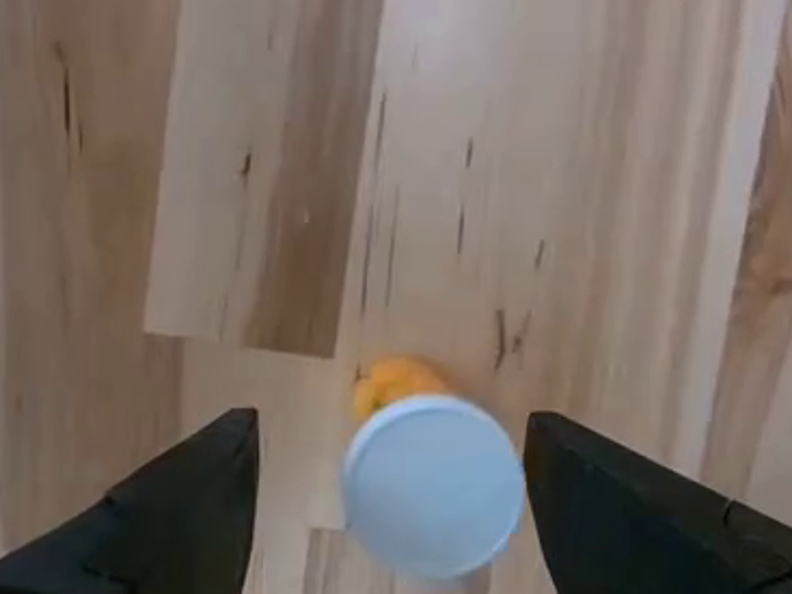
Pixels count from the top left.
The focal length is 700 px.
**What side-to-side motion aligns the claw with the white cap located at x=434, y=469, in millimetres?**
Right: 3 mm.

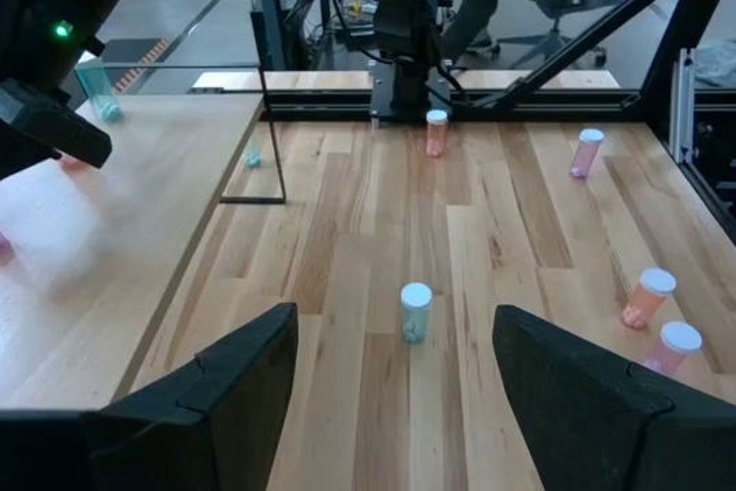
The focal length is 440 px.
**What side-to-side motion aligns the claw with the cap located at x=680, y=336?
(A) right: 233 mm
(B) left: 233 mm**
A

